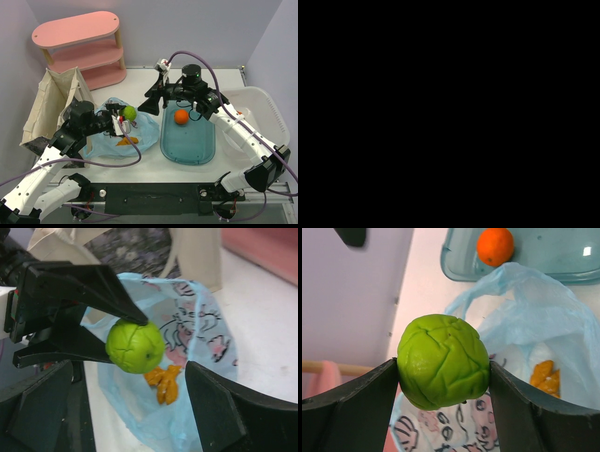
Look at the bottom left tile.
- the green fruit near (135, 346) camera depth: 21 cm
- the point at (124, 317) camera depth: 21 cm
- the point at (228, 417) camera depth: 9 cm
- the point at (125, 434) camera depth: 45 cm
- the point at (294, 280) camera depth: 49 cm
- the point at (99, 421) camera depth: 48 cm
